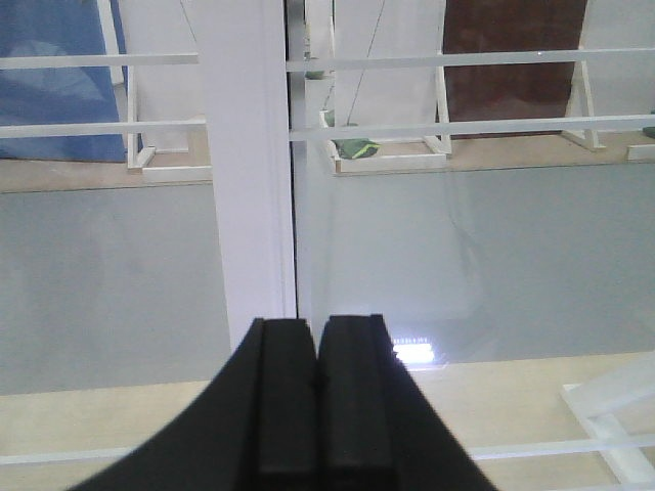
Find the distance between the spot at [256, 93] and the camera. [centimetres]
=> 46.9 centimetres
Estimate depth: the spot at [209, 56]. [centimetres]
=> 45.6 centimetres
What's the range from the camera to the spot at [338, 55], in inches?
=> 18.6 inches
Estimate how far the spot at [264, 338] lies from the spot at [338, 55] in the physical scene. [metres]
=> 0.411 metres
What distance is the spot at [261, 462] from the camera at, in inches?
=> 2.9 inches
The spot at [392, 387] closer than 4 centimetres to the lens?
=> no
